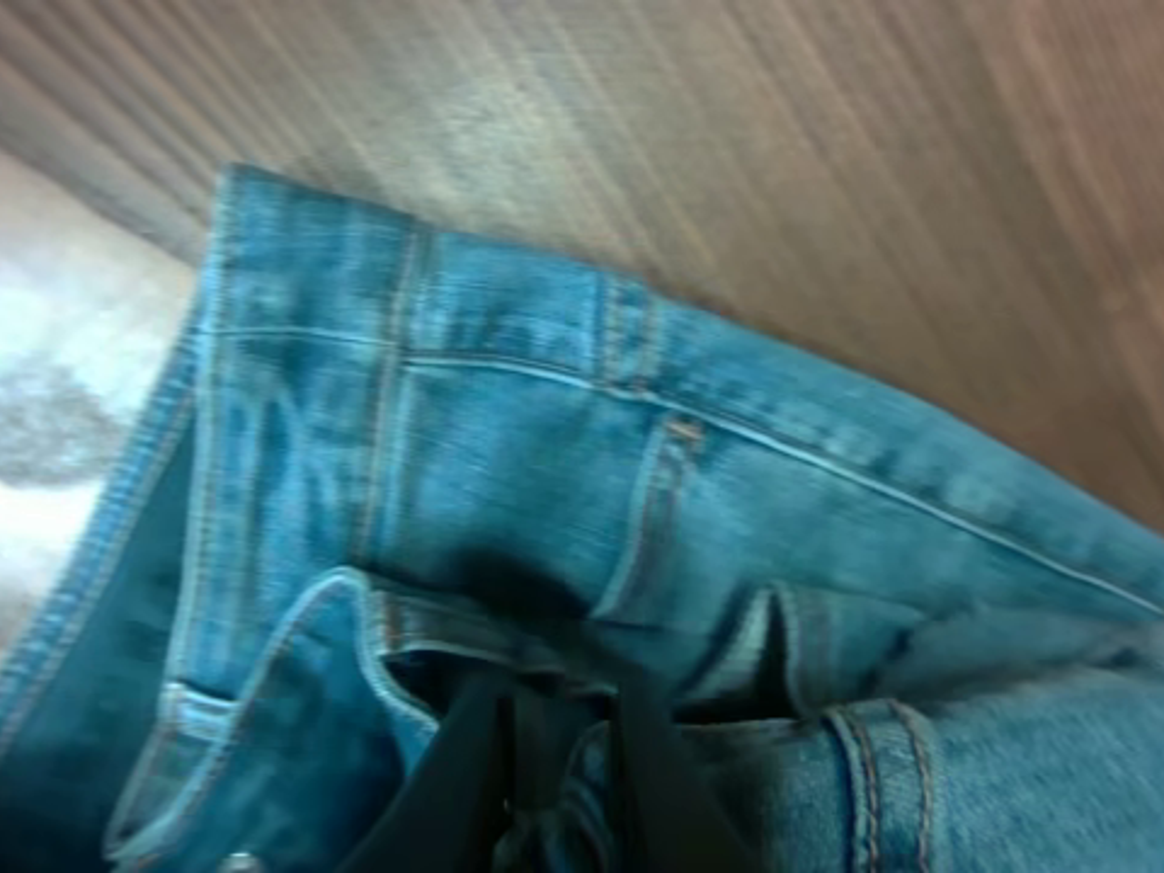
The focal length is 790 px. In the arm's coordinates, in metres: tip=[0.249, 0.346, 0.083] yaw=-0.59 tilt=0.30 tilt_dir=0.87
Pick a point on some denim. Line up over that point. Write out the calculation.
Denim: at (476, 461)
Where the gripper would land: (548, 522)
Gap right in the image ≈ -0.017 m
Gap up in the image ≈ 0.014 m
Image right, in the arm's axes = (cos(yaw), sin(yaw)) = (cos(-0.59), sin(-0.59)) = (0.831, -0.556)
Image up, in the arm's axes = (-sin(yaw), cos(yaw)) = (0.556, 0.831)
Move = gap right × image right + gap up × image up = -0.017 × (0.831, -0.556) + 0.014 × (0.556, 0.831) = (-0.006, 0.021) m
New position = tip + move = (0.249, 0.346) + (-0.006, 0.021) = (0.243, 0.367) m
Distance to move = √((-0.006)² + 0.021²) = 0.022 m
Lined up before moving (within 0.02 m)? 0.022 ≥ 0.02, so no
